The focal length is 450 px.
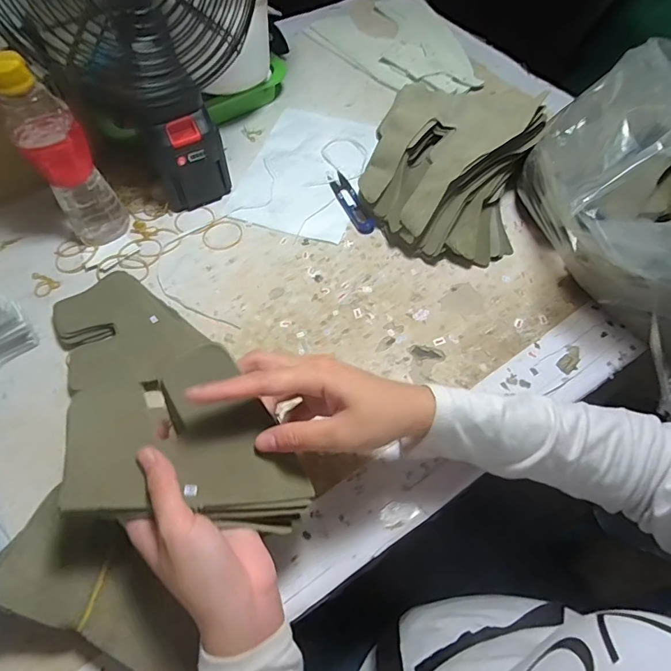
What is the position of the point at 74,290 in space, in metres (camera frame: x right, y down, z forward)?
(-0.274, -0.047, 0.469)

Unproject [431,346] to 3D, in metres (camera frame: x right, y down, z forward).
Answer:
(0.093, 0.011, 0.435)

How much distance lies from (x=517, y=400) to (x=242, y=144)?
18.58 inches

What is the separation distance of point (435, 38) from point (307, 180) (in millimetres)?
344

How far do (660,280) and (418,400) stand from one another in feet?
0.73

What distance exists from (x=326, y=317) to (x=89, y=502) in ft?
0.86

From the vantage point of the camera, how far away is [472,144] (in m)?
0.45

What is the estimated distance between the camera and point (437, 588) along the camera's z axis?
0.52 meters

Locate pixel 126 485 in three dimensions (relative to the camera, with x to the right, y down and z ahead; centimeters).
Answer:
(-12.9, 9.2, 27.5)

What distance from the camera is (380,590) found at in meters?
0.52

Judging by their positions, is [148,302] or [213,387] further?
[148,302]

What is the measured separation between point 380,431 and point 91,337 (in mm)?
312

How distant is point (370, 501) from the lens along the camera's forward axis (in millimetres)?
361

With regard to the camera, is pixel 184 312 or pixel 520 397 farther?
pixel 184 312

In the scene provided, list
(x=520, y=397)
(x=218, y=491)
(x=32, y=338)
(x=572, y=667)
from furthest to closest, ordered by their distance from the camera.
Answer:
1. (x=32, y=338)
2. (x=520, y=397)
3. (x=218, y=491)
4. (x=572, y=667)

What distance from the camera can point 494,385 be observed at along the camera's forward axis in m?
0.41

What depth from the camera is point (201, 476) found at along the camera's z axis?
28.4cm

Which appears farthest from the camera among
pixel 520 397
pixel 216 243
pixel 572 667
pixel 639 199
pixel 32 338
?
pixel 216 243

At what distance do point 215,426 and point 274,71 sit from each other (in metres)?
0.52

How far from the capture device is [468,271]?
0.48 metres

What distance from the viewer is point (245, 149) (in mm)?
581

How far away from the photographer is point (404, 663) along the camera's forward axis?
37.2 cm

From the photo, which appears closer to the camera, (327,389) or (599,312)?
(327,389)
